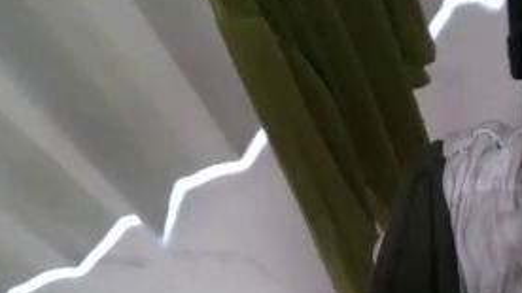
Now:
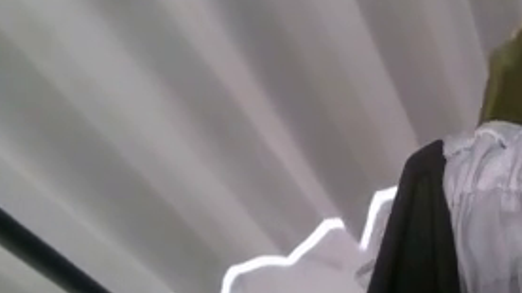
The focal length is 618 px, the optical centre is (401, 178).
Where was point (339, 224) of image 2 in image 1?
[136, 220]
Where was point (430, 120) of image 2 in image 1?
[219, 87]
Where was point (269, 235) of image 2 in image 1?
[51, 244]
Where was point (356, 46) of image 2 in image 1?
[113, 3]
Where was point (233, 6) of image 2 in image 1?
out of view
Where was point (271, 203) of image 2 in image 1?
[45, 204]
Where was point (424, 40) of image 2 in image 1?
out of view
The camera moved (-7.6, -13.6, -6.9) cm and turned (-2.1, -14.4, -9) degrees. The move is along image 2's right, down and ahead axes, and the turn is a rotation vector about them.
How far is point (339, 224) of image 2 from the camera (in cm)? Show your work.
In image 1: (136, 220)
Lens distortion: small
With the camera's turn undone = (136, 220) rotated by (2.1, 14.4, 9) degrees = (304, 168)
Shift in y = 168 - 224 = -56 px
Pixels from centre = 168 - 178 = -10 px
Depth = (focal length * move down - pixels from centre * move ahead) / shift = (618 * (-13.6) - (-10) * (-6.9)) / (-56) = (-8404.8 - 69) / (-56) = -8473.8 / (-56) = 151.3 cm
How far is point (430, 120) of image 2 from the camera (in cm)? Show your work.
In image 1: (219, 87)
Lens distortion: small
With the camera's turn undone = (219, 87) rotated by (2.1, 14.4, 9) degrees = (396, 53)
Shift in y = 53 - 120 = -67 px
Pixels from centre = 53 - 178 = -125 px
Depth = (focal length * move down - pixels from centre * move ahead) / shift = (618 * (-13.6) - (-125) * (-6.9)) / (-67) = (-8404.8 - 862.5) / (-67) = -9267.3 / (-67) = 138.3 cm
